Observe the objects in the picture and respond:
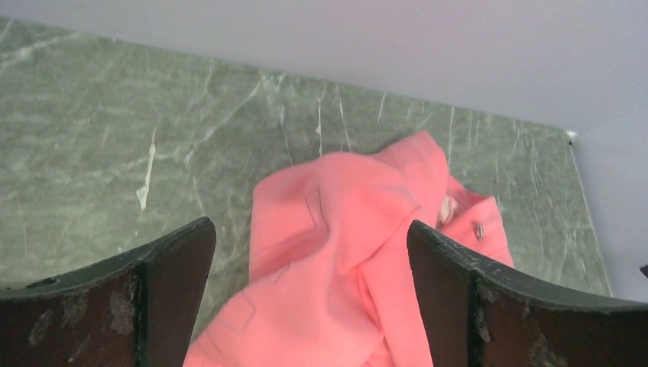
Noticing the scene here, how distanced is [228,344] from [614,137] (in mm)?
853

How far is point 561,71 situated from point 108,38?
2.225ft

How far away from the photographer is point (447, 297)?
0.333 ft

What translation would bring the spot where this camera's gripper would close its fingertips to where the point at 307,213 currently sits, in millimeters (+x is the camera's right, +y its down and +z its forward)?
(-11, 13, 205)

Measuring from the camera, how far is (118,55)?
42.1 centimetres

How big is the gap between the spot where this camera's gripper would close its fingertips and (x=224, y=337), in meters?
0.222

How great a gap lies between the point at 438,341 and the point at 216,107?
1.370 feet

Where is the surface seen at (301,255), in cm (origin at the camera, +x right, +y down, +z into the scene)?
(-2.2, 7.2, 34.1)

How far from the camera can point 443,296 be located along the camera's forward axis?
0.104 m

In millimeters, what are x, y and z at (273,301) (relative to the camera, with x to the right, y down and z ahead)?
(-46, 107, 305)

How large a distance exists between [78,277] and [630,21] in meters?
0.636

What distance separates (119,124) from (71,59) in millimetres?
100

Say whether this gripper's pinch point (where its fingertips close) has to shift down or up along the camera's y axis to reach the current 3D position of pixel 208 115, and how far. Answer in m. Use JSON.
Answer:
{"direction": "up", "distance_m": 0.112}

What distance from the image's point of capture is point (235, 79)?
473mm

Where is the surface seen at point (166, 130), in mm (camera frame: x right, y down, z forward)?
(-198, -70, 417)

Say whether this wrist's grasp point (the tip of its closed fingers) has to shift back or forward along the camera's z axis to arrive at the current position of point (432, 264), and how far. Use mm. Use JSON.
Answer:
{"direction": "back", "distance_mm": 35}

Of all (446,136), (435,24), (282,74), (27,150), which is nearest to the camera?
(27,150)

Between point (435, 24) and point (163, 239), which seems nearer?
point (163, 239)

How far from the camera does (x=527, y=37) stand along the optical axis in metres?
0.456

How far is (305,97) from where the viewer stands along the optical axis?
507 millimetres

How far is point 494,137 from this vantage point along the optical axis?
64.2 centimetres

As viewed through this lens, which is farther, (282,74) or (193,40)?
(282,74)

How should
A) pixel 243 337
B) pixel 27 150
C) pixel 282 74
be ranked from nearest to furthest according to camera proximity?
pixel 243 337 → pixel 27 150 → pixel 282 74

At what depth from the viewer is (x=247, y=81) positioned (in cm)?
47.9

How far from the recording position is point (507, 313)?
0.226 feet

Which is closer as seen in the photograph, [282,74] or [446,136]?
[282,74]

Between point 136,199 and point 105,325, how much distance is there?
0.349m
